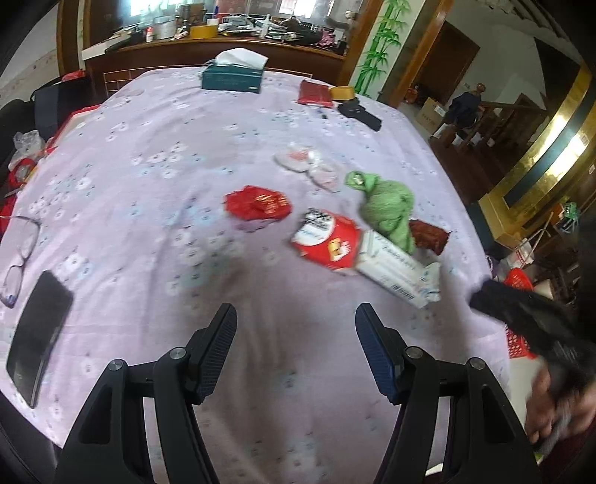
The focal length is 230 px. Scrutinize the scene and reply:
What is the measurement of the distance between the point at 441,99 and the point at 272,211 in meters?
4.928

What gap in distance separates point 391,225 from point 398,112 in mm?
601

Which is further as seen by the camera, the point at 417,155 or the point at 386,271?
the point at 417,155

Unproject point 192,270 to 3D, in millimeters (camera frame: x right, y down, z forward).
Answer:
(-106, 23, 214)

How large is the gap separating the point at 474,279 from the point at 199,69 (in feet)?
2.840

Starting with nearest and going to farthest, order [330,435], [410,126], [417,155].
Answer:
[330,435] < [417,155] < [410,126]

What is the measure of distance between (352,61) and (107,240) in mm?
949

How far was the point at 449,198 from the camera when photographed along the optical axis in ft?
1.335

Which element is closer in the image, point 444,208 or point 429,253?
point 429,253

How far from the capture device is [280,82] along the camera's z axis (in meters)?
0.502

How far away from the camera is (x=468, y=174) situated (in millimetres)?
2027

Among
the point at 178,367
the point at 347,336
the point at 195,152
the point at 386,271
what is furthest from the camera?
the point at 195,152

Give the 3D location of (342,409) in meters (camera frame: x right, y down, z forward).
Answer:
(0.044, 0.153, 0.174)

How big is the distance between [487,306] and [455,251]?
23.6 cm

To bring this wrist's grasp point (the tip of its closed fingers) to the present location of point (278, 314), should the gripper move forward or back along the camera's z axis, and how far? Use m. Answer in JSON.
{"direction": "forward", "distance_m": 0.083}

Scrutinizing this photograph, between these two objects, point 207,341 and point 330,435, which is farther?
point 330,435

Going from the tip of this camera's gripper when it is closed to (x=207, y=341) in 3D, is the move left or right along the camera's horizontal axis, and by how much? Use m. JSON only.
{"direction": "left", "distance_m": 0.036}

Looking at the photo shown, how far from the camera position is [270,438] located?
14.6 centimetres

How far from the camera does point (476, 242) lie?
0.356 m

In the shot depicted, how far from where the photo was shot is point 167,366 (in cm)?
6.4

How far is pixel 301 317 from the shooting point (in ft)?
0.713

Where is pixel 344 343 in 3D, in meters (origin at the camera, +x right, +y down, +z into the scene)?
(0.048, 0.096, 0.212)

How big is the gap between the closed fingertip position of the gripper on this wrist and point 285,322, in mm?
89

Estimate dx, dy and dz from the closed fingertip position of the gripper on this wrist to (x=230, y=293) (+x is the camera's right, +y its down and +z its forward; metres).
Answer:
(-0.064, 0.009, 0.082)

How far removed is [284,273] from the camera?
23.8 cm

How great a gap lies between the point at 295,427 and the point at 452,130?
3.432m

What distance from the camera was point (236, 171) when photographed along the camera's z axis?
0.972ft
